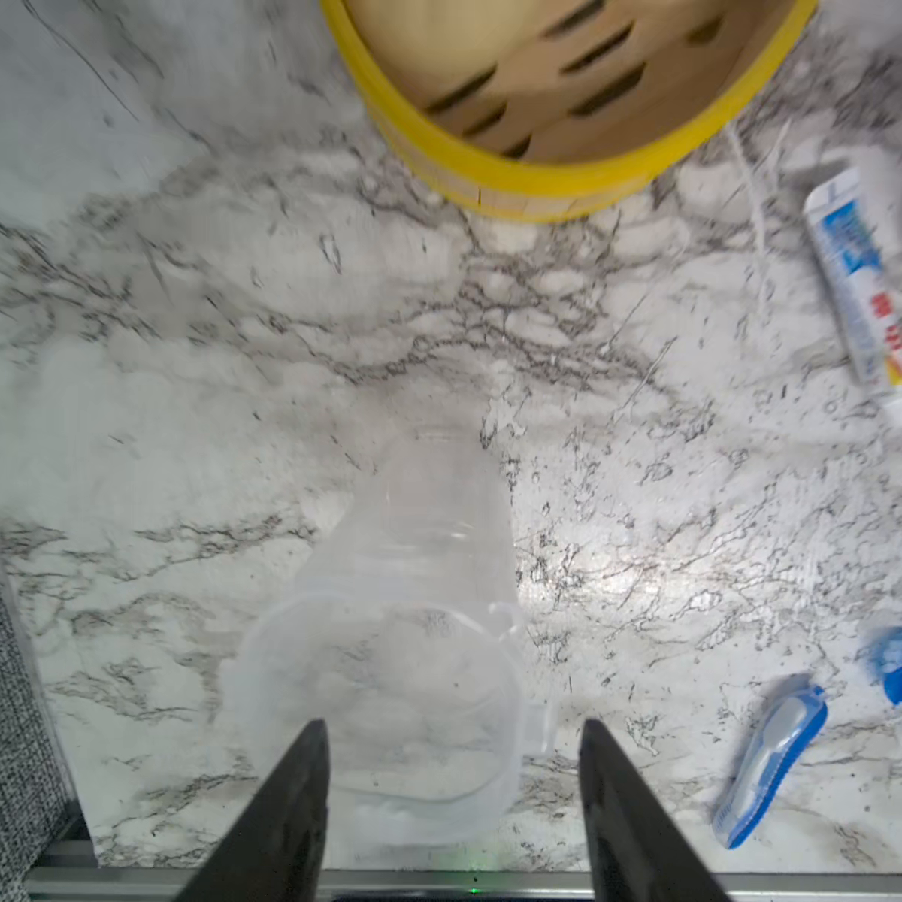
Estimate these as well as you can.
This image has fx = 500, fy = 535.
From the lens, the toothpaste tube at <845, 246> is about 8.1 in away.
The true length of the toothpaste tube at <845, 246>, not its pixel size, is 4.3 in.
